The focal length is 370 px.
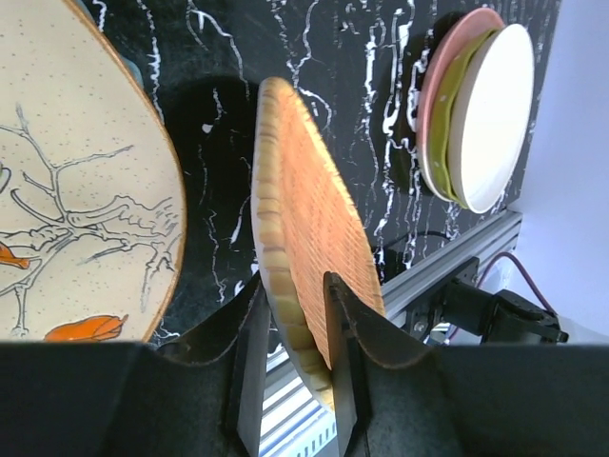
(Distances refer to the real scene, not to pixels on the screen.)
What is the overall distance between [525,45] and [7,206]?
1.573 ft

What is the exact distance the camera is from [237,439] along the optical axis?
0.237 feet

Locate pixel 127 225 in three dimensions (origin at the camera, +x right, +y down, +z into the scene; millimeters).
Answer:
(-76, -3, 157)

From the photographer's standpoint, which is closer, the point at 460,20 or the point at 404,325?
the point at 460,20

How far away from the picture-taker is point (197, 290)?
0.820 feet

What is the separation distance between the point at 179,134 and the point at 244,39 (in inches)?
2.79

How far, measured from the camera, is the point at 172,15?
191 millimetres

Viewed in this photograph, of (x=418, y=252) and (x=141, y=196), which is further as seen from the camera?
(x=418, y=252)

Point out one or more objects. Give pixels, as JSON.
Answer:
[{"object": "woven plate", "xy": [304, 219]}]

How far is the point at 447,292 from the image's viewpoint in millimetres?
528

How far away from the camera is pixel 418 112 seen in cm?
37.0

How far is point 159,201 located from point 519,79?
443mm

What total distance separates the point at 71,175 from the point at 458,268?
1.731 ft

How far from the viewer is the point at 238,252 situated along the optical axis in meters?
0.27

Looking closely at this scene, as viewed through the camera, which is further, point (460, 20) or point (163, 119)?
point (460, 20)

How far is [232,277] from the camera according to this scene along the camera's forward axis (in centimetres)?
26.8

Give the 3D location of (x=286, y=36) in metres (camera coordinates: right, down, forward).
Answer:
(-0.012, -0.128, 0.243)

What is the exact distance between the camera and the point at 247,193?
0.26 m
